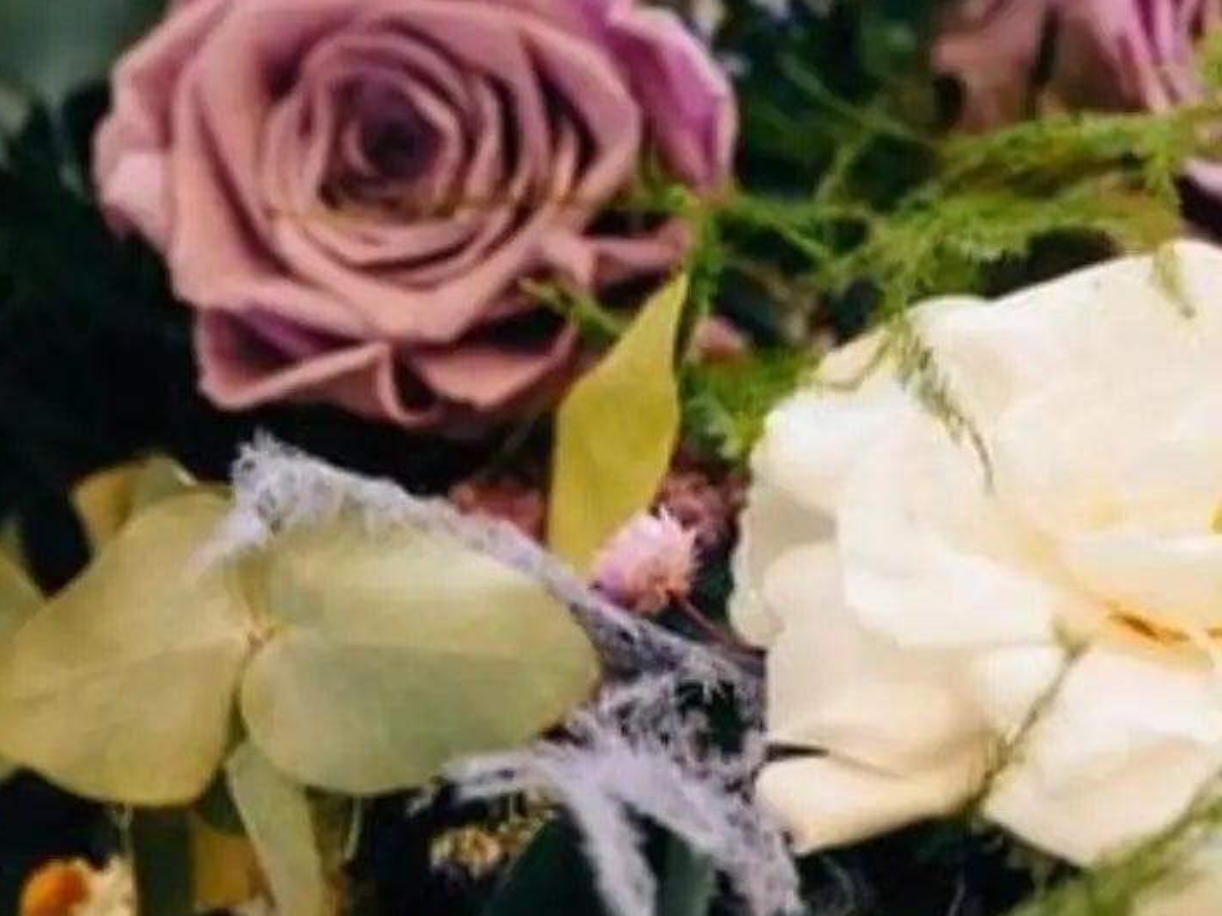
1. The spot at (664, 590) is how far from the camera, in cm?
41.7 centimetres from the camera.
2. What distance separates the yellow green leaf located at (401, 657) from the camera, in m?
Approximately 0.411 metres.
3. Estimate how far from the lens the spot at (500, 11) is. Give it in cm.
Around 45.8 centimetres.
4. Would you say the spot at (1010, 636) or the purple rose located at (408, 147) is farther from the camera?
The purple rose located at (408, 147) is farther.
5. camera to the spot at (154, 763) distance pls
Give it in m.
I'd say 0.423 metres.
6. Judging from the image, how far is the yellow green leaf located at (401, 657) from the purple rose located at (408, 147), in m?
They're about 0.064 metres apart.
